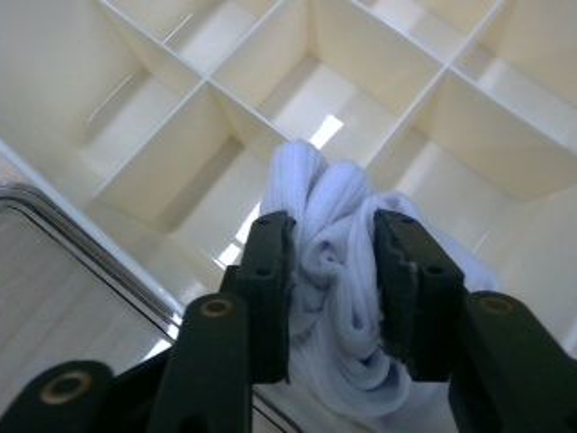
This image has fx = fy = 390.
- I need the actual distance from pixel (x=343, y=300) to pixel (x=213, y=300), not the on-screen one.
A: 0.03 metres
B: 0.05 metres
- A
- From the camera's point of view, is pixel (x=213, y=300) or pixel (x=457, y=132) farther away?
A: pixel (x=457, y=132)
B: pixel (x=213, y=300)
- A
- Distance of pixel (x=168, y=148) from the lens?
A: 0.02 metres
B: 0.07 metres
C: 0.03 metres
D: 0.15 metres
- D
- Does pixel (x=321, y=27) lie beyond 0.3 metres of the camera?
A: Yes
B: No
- B
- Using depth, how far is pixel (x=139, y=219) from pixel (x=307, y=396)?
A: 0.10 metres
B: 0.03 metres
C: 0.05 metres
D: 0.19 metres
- A
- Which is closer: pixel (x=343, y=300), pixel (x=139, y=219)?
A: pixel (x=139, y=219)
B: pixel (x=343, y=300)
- B
